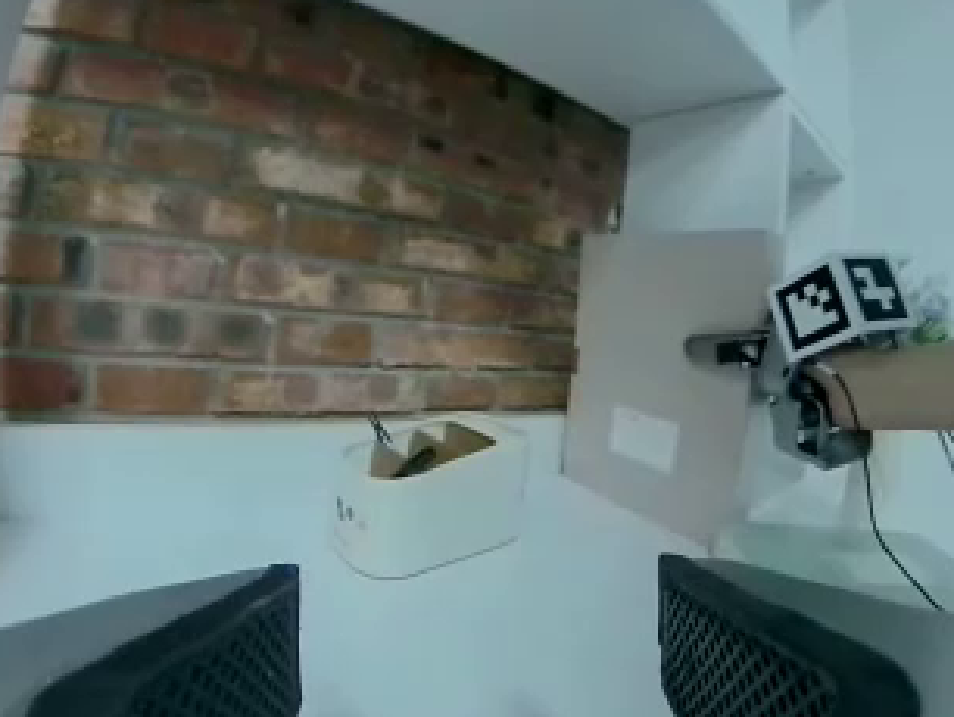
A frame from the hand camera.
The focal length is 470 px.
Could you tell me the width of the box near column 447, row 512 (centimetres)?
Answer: 16.7 cm
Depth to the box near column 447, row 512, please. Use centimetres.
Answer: 36.3 cm
